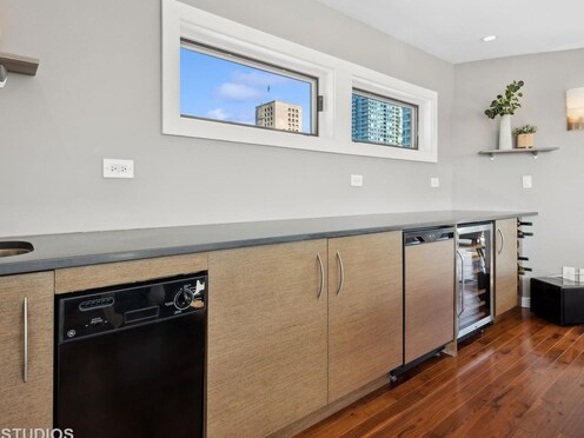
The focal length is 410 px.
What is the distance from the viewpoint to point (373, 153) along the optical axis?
10.7 ft

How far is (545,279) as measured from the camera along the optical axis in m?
3.77

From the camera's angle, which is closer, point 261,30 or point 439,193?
point 261,30

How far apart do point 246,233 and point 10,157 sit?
3.19 feet

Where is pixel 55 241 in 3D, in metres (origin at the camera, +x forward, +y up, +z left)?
(1.45, -0.08, 0.84)

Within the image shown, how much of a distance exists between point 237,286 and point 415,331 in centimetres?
137

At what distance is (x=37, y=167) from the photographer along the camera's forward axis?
1643 millimetres

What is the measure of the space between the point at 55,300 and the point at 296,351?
1004mm

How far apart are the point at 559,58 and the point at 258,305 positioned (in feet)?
12.8

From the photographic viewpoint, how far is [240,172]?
2.36m

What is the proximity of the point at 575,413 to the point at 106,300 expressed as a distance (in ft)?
7.39

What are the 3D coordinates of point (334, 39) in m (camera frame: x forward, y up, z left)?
(2.93, 1.29, -0.31)

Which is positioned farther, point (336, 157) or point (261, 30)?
point (336, 157)

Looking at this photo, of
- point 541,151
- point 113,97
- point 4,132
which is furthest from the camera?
point 541,151

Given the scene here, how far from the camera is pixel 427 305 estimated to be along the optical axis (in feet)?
8.39

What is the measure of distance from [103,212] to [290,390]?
3.72ft

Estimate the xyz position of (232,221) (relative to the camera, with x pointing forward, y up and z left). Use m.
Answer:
(2.32, -0.02, 0.34)

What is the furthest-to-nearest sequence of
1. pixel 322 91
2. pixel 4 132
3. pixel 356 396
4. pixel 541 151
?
pixel 541 151
pixel 322 91
pixel 356 396
pixel 4 132

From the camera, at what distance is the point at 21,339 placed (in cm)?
106

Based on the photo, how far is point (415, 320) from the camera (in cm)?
246

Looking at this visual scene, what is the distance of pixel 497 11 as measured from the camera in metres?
3.01

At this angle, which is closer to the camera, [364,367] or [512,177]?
[364,367]

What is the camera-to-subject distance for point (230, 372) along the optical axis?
61.0 inches
